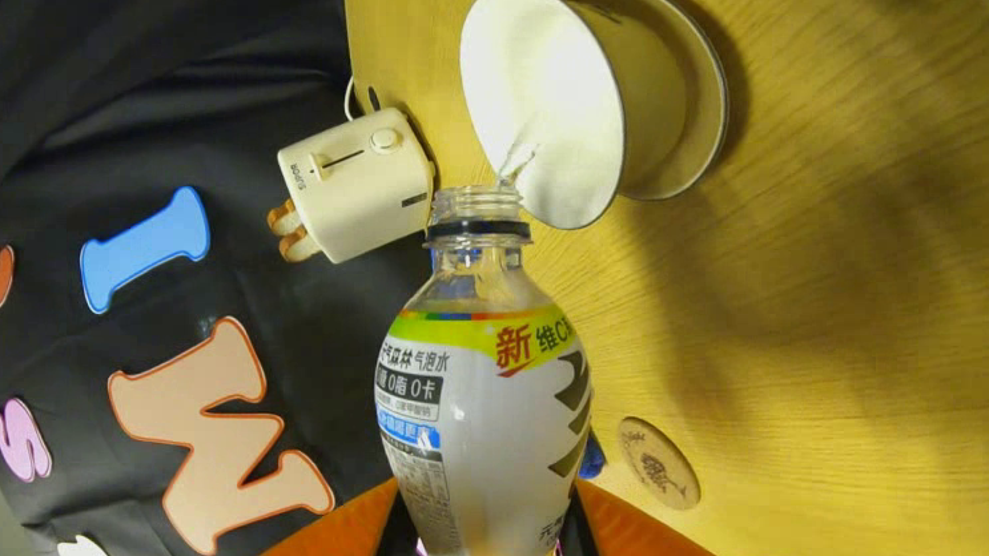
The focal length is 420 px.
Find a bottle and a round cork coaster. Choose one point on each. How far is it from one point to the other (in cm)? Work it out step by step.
Bottle: pixel (483, 381), depth ≈ 8.9 cm
Round cork coaster: pixel (655, 458), depth ≈ 32.4 cm
Gap across the image ≈ 19.0 cm
Depth gap = 32.4 − 8.9 = 23.5 cm
Total distance = √(gap across the image² + depth gap²) = √(19.0² + 23.5²) = 30.2 cm
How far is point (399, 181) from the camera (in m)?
0.395
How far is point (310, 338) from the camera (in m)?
0.561
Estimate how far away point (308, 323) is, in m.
0.564
